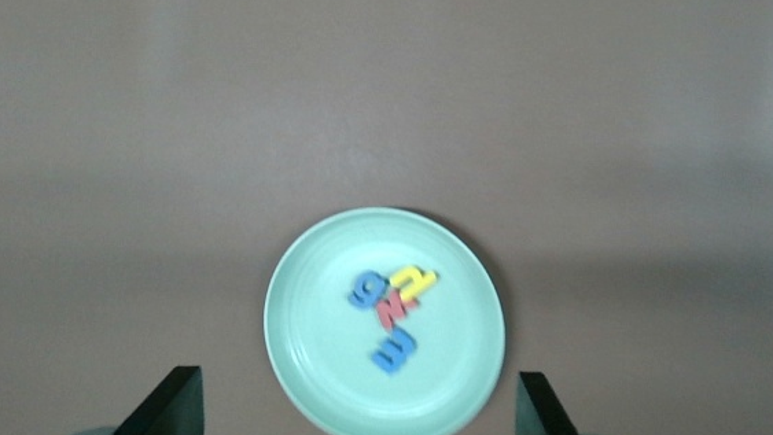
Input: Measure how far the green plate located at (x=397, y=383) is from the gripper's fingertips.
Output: approx. 12.1 inches
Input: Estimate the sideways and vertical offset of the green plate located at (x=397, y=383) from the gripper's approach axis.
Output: right 0.5 inches and down 4.8 inches
